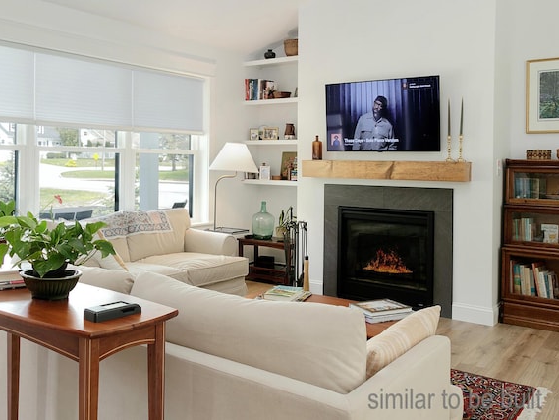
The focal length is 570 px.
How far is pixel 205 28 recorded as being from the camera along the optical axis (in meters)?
5.57

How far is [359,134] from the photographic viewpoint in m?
5.07

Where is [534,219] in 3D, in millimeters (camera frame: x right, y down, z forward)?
(2095, 81, 4654)

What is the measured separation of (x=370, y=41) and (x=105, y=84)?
94.0 inches

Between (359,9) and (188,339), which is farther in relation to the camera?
(359,9)

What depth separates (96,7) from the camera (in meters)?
4.77

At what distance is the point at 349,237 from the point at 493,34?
2.10 m

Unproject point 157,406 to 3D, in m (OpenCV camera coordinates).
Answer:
(-0.37, 0.59, 1.70)

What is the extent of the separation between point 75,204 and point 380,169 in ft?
8.86

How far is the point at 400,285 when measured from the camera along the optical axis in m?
5.00

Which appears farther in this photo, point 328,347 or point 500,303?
point 500,303

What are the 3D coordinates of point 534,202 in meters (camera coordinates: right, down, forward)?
(2.06, -0.06, 4.57)

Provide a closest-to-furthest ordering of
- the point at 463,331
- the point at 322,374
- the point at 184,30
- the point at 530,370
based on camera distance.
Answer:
the point at 322,374, the point at 530,370, the point at 463,331, the point at 184,30

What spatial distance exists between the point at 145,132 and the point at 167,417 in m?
4.07

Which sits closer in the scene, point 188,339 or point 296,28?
point 188,339

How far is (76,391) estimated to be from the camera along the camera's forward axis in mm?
2048

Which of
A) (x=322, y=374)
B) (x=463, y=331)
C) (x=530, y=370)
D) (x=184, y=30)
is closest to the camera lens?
(x=322, y=374)

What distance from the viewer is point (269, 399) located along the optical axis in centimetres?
157

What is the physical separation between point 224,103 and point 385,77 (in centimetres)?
198

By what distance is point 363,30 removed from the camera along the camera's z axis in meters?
5.07

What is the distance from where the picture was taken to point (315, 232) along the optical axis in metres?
5.48

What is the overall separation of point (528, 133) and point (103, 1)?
372cm

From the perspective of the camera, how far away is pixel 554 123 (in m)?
4.67
